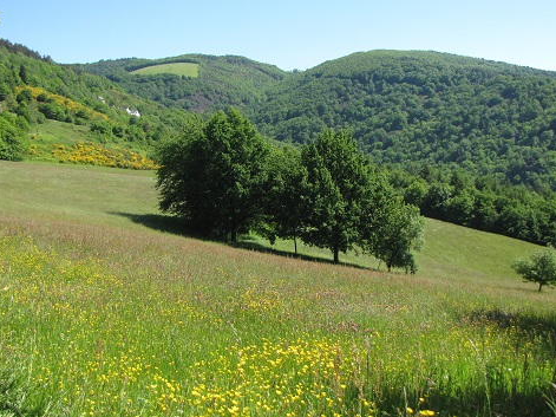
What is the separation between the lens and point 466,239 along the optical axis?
247ft

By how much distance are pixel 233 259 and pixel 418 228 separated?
25.9 m

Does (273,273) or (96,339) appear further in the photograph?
(273,273)

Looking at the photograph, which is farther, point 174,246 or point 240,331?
point 174,246

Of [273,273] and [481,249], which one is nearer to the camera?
[273,273]

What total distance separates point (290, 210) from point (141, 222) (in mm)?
13770

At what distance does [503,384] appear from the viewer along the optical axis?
16.1 ft

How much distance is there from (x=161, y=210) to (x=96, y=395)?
44360mm

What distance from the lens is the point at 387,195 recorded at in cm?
3815

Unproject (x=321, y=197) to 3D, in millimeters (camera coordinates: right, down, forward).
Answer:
(3559, -871, 35109)

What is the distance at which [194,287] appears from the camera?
11294mm

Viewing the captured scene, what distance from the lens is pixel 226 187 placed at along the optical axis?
3919cm

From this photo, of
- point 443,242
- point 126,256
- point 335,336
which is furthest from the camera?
point 443,242

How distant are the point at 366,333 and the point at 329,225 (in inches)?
1065

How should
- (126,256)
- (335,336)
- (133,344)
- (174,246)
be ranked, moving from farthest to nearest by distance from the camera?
(174,246) > (126,256) > (335,336) > (133,344)

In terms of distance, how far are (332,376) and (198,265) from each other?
10.6 meters

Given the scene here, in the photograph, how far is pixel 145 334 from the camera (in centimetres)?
708

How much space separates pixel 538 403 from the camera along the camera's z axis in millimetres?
4499

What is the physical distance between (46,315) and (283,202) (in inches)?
1201

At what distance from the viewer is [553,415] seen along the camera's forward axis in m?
4.24

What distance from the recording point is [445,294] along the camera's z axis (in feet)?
48.2

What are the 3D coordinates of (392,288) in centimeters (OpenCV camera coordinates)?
(392, 275, 1478)

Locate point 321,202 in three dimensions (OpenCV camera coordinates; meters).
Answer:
(3.55, -0.48, 34.98)
